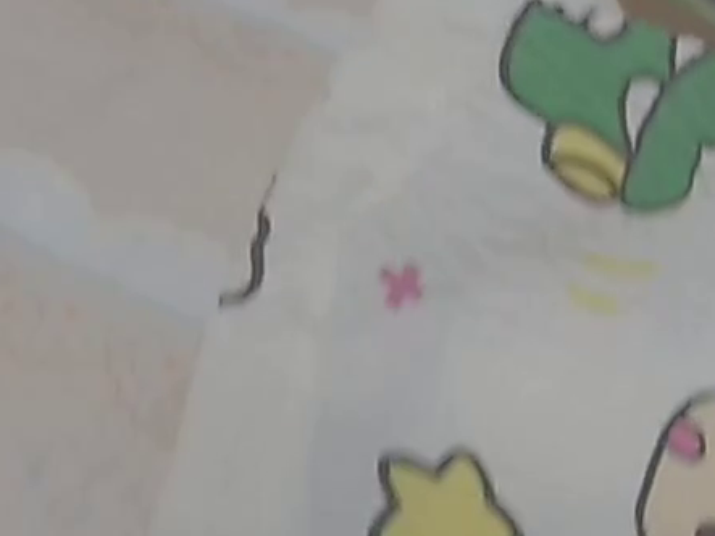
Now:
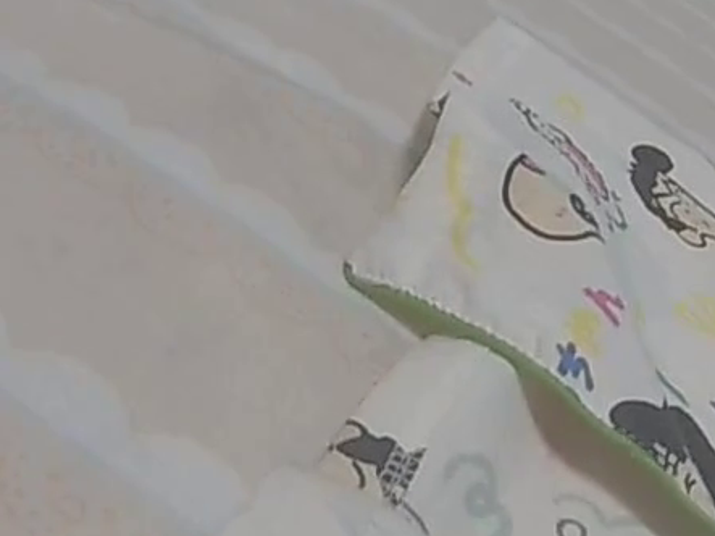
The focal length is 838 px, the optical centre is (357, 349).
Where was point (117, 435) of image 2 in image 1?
[277, 6]
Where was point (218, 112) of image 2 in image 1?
out of view
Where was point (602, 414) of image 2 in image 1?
out of view
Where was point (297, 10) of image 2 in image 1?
out of view
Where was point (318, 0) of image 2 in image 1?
out of view
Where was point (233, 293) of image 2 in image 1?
out of view
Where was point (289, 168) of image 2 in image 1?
out of view
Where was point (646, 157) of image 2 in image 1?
out of view
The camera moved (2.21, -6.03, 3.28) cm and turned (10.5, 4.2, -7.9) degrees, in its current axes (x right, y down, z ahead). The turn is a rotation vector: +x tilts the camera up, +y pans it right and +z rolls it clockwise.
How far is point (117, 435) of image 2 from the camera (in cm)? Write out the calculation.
In image 1: (277, 6)
Lens distortion: too large to triangulate
Estimated depth ≈ 15.2 cm
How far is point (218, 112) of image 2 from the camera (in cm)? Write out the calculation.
In image 1: out of view, so can't triangulate
Estimated depth ≈ 23.3 cm
